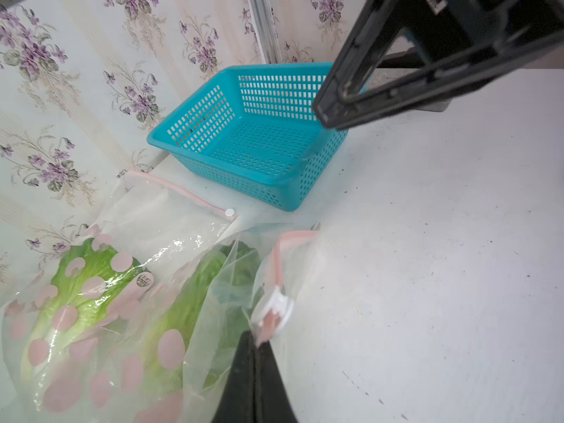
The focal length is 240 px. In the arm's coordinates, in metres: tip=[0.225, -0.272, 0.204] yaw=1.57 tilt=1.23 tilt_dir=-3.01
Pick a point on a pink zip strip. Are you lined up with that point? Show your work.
Pink zip strip: pixel (206, 204)
Spot straight below the gripper: (321, 398)
Gap right in the picture ~ -0.146 m
Gap up in the picture ~ 0.256 m
Picture right, in the arm's axes = (cos(yaw), sin(yaw)) = (cos(1.57), sin(1.57)) = (0.001, 1.000)
Picture up, in the arm's axes = (-sin(yaw), cos(yaw)) = (-1.000, 0.001)
Move = gap right * picture right + gap up * picture up = -0.146 * (0.001, 1.000) + 0.256 * (-1.000, 0.001) = (-0.256, -0.146) m
New position = tip + move = (0.225, -0.272) + (-0.256, -0.146) = (-0.031, -0.418) m
Length of the move = sqrt((-0.256)**2 + (-0.146)**2) = 0.295 m
Lined up (within 0.02 m)? 0.295 >= 0.02, so no
